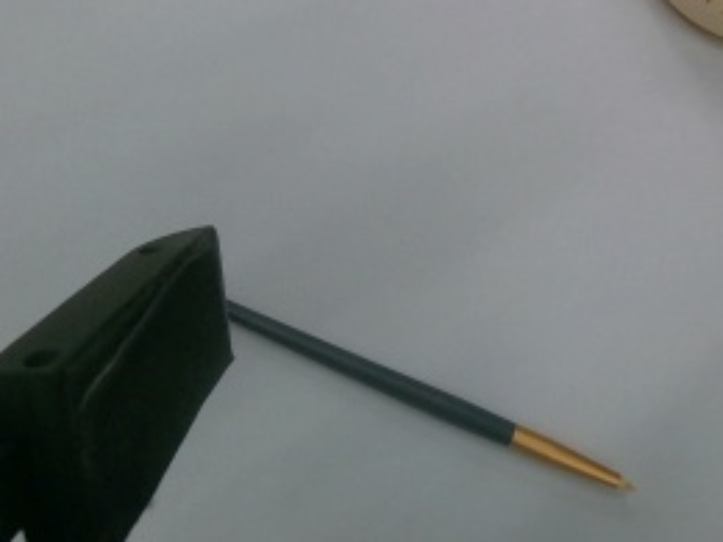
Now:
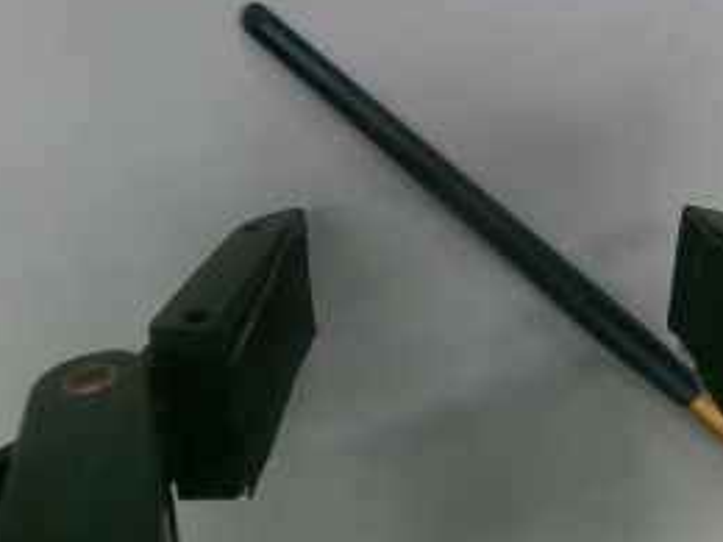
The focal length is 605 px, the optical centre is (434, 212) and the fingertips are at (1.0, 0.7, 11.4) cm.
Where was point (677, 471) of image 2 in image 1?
[529, 499]
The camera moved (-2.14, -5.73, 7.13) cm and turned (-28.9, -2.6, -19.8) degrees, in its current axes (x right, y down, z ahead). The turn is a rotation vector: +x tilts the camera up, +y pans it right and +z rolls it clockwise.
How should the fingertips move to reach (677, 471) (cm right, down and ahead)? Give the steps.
Match in image 1: (529, 499)
Lens distortion: small
Corrected for the turn = (529, 499) rotated by (28.9, 2.6, 19.8) degrees = (503, 199)
Shift in y = 199 - 471 = -272 px
Pixels from centre = 199 - 212 = -13 px
Depth = (focal length × move down - pixels from centre × move ahead) / shift = (605 × (-5.73) - (-13) × 7.13) / (-272) = (-3466.65 - (-92.69)) / (-272) = -3373.96 / (-272) = 12.4 cm
Right of the camera = (x - centre x) × depth / focal length = (677 - 434) × 12.4 / 605 = 5.0 cm
Down from the camera = (y - centre y) × depth / focal length = (471 - 212) × 12.4 / 605 = 5.3 cm
Offset = (right, down, depth) - fingertips = (5.0, 5.3, 12.4) - (1.0, 0.7, 11.4) = (4.0, 4.6, 1.0) cm
If I closed now, would that point be between the fingertips? no
